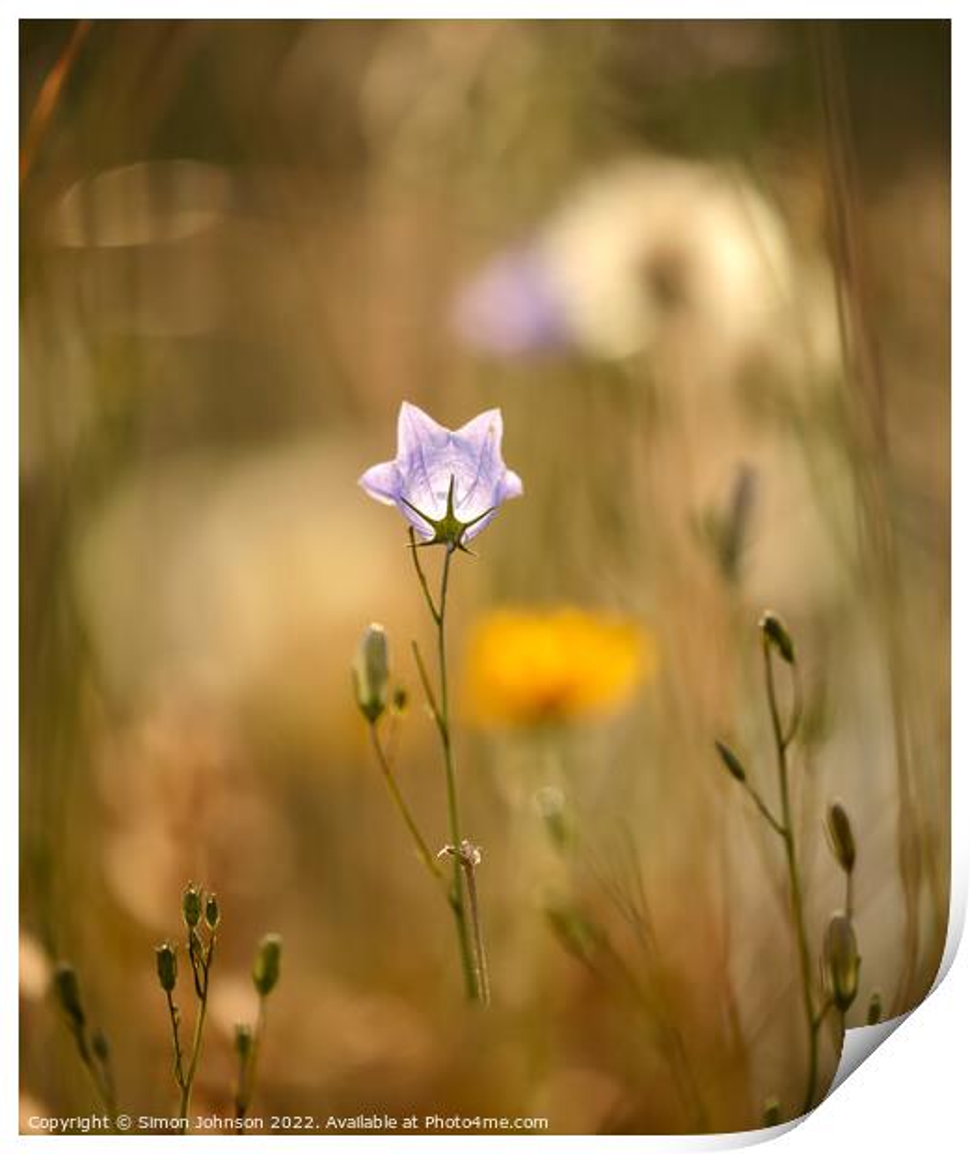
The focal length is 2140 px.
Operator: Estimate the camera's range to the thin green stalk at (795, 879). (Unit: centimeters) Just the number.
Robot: 31.4
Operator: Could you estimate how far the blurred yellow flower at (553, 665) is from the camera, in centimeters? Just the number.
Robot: 32.0
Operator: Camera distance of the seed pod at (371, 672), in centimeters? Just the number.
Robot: 28.9
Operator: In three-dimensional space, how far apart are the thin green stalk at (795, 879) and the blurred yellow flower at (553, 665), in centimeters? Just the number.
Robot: 4.7
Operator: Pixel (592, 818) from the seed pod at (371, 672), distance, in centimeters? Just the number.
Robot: 5.1
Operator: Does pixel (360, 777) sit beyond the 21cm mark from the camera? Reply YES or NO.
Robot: YES
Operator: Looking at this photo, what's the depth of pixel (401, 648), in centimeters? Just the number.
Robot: 31.6
